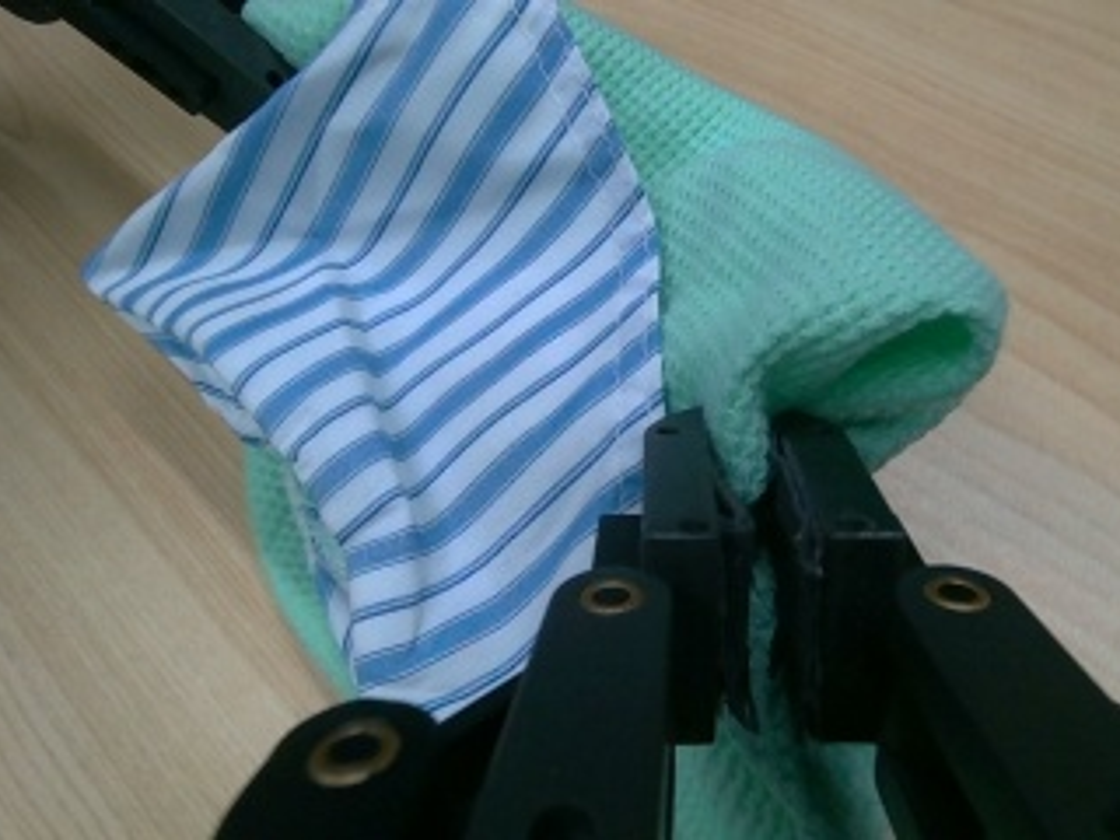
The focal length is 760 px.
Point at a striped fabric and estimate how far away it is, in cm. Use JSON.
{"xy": [414, 292], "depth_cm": 15.2}
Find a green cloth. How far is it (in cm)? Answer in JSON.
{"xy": [831, 313], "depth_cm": 8.7}
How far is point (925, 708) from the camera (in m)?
0.061
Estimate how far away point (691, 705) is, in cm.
7.6
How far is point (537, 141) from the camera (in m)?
0.132
